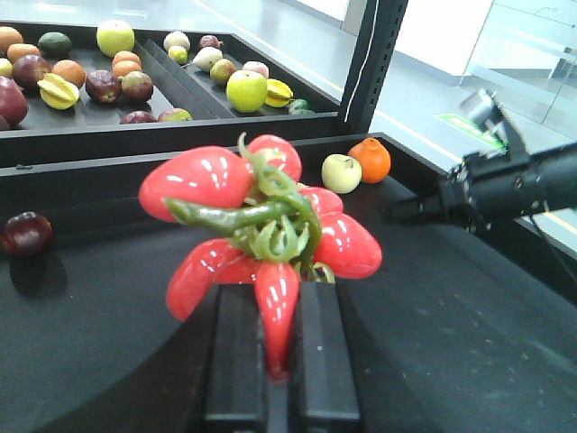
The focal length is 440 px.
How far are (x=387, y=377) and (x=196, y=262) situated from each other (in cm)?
8.9

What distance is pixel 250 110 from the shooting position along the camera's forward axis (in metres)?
1.18

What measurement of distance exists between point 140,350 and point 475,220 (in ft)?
1.48

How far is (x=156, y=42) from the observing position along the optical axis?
1.47 m

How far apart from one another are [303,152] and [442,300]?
0.41 meters

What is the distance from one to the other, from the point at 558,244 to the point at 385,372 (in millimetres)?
810

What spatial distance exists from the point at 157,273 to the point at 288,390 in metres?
0.57

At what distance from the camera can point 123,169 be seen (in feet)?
2.45

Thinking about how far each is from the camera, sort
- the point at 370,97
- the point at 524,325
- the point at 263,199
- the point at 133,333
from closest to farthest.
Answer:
the point at 263,199
the point at 133,333
the point at 524,325
the point at 370,97

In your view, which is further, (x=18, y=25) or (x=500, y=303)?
(x=18, y=25)

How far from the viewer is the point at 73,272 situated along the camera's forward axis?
610 mm

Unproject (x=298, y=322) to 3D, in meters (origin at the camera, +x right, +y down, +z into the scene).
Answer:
(0.005, 0.028, 0.098)

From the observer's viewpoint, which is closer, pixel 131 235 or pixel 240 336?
pixel 240 336

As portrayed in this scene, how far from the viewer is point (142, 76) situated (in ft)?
3.56

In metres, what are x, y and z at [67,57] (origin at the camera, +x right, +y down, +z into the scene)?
(-0.610, -0.403, 1.296)

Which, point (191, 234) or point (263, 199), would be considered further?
point (191, 234)

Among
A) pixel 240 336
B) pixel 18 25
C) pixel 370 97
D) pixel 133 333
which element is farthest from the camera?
pixel 18 25

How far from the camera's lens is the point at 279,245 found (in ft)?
0.39

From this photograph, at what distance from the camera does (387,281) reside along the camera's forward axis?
27.81 inches

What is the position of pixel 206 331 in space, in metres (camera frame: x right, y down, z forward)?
(-0.016, 0.029, 0.096)

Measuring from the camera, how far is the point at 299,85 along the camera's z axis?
50.51 inches

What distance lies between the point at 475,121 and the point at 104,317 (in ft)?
1.58

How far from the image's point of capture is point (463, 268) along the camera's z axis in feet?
2.54
